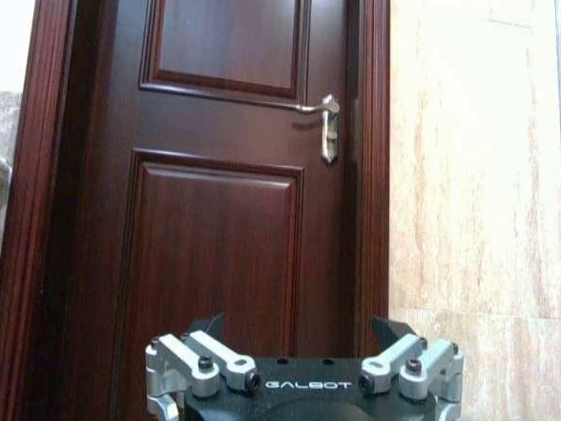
Query: Determine whether the spot at pixel (467, 274) is positioned at a distance of less than 460 mm from the camera. (Y/N)
Result: N
Query: How far is the spot at pixel (517, 347) from where the picture was taken in millimetres? A rough figure will do. Number only.
Result: 745
Query: How far does the spot at pixel (515, 177) lie from the point of view of this shot in millimetres? A rough figure will do. Number only.
Result: 808
Query: Say how far the spot at pixel (515, 177) is from the spot at pixel (517, 347). Use millimetres. A rough figure will do. Number only.
Result: 326
Query: Work out how far the spot at pixel (103, 389) is from the camera's viewpoint. Use millimetres. A rough figure will do. Number only.
Result: 732
Query: Tell me the distance from the viewpoint to the spot at pixel (68, 67). Use millimetres. A rough figure will do. Number only.
Result: 709
